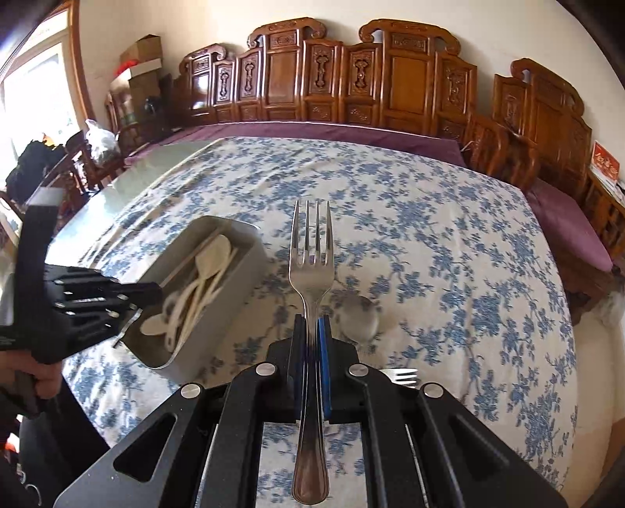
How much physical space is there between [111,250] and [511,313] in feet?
2.353

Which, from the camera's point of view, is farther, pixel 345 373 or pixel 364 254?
pixel 364 254

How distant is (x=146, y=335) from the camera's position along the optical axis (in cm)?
23.5

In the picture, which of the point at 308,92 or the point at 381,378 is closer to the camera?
the point at 381,378

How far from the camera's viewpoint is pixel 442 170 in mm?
499

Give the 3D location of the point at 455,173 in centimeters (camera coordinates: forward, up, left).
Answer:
(49.2, 22.6, -36.0)

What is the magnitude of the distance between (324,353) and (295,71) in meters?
1.479

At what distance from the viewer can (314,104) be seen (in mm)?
1131

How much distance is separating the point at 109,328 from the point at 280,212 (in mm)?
322

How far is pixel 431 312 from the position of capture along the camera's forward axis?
25.8cm

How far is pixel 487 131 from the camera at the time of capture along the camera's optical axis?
57.1 centimetres

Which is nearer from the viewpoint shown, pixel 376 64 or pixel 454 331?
pixel 454 331

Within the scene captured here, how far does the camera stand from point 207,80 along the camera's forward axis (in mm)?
1246

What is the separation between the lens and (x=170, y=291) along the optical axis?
0.966 ft

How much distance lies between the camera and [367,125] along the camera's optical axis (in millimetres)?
1092

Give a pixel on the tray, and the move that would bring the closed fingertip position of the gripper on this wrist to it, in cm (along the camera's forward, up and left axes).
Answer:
[250,270], offset (14.6, 2.9, 7.2)

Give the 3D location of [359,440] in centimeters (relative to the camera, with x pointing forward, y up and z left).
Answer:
(17.4, -16.2, -4.4)

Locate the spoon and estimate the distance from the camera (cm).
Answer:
(361, 319), 26.1 cm

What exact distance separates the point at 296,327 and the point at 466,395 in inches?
8.47

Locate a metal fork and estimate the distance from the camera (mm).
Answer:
(311, 270), 141 mm
